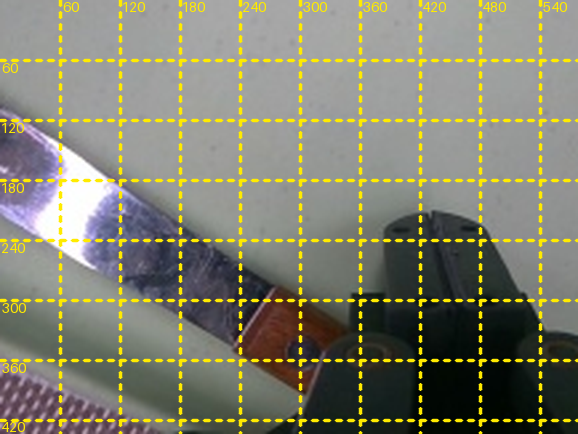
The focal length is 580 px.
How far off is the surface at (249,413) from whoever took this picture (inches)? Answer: It's about 4 inches away.
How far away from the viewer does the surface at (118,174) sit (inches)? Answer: Roughly 4 inches from the viewpoint.
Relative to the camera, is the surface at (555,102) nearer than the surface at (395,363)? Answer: No
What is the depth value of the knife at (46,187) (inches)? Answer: About 4 inches from the camera.
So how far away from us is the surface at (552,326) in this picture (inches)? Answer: About 4 inches from the camera.
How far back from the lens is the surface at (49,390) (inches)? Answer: That's 4 inches.
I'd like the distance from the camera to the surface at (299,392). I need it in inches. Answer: It's 4 inches away.
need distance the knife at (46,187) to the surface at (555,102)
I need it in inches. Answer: Straight line: 4 inches.
